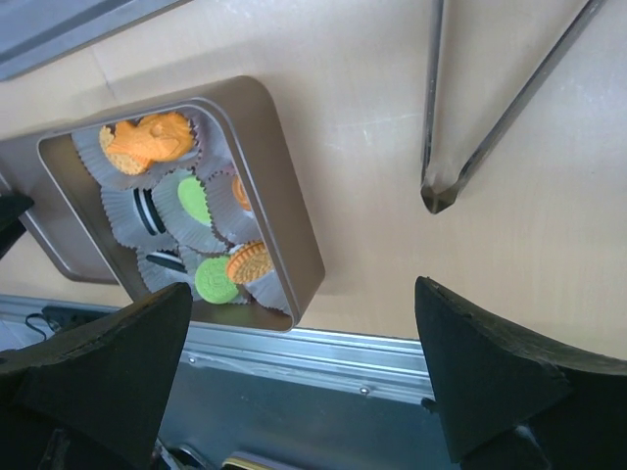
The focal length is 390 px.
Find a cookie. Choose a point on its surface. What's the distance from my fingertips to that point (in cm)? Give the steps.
Where the fingertips would meet: at (301, 288), depth: about 14.9 cm
Cookie: at (249, 263), depth: about 30.6 cm
Ahead = object depth - fingertip depth = 30.6 - 14.9 = 15.7 cm
Right of the fingertips: about -4.7 cm
Down from the fingertips: about 0.1 cm
Straight-line distance = sqrt(ahead^2 + right^2 + down^2) = sqrt(15.7^2 + (-4.7)^2 + 0.1^2) = 16.4 cm
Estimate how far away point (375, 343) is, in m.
0.358
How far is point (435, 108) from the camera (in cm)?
22.1
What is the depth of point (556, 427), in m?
0.062
